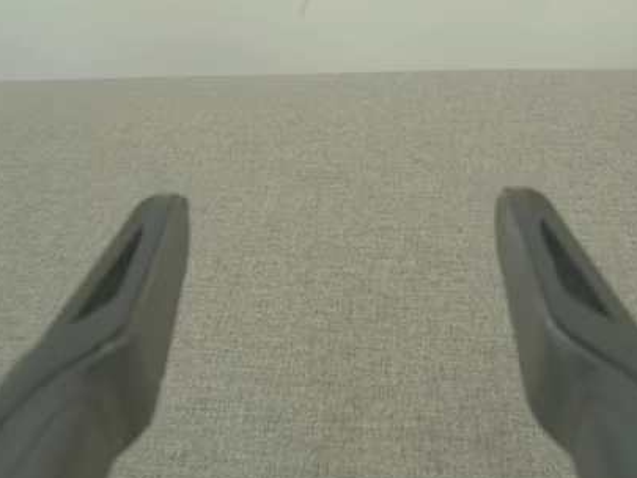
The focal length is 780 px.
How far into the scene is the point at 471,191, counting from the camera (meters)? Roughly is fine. Somewhere near 0.32 m.
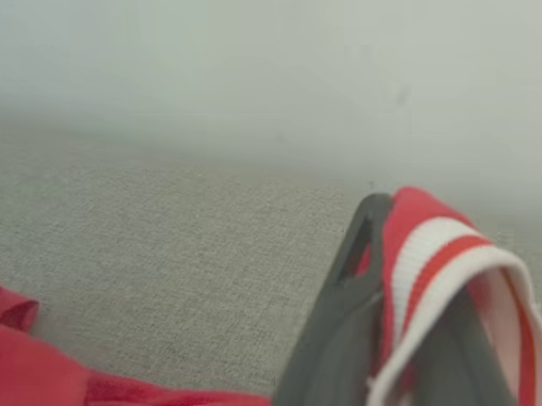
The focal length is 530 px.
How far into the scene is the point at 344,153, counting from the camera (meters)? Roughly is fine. Somewhere near 0.50 m.
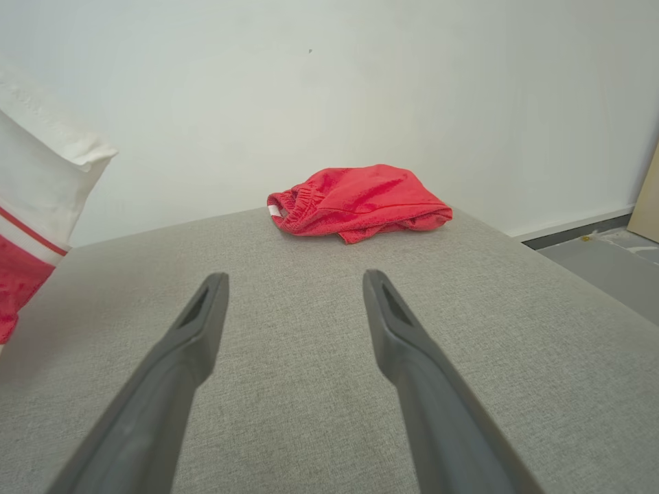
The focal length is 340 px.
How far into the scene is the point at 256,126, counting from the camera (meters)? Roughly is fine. Somewhere near 0.62 m.
